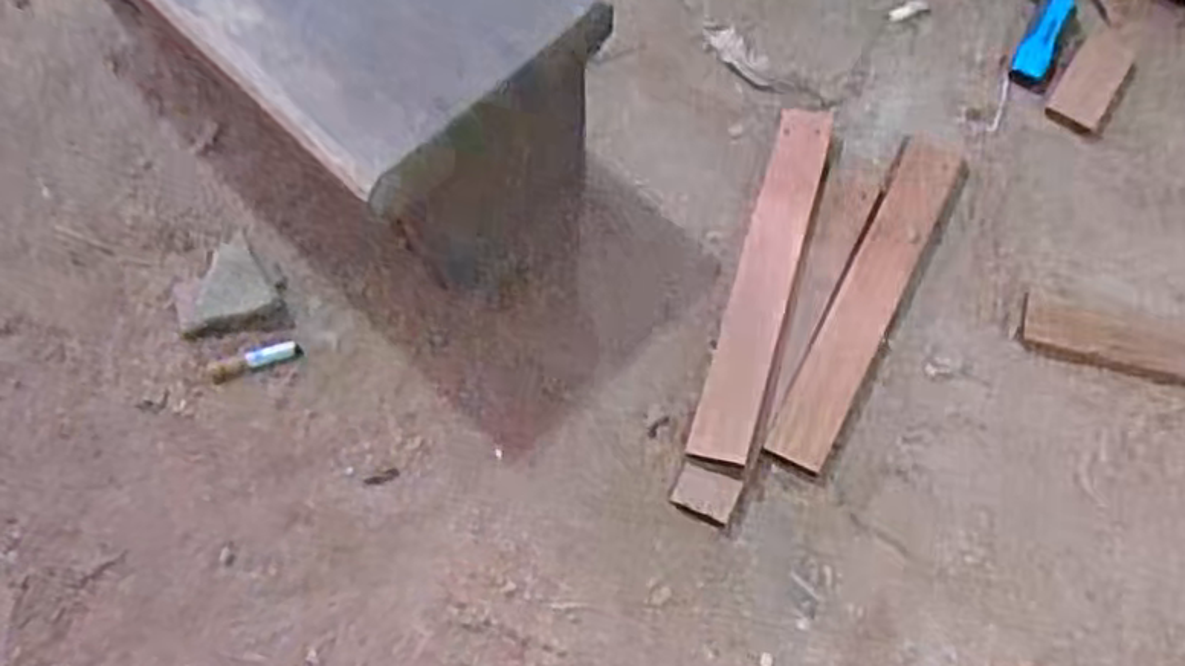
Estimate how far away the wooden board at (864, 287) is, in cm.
63.7
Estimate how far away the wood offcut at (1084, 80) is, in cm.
70.3
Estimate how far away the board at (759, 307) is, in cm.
63.5
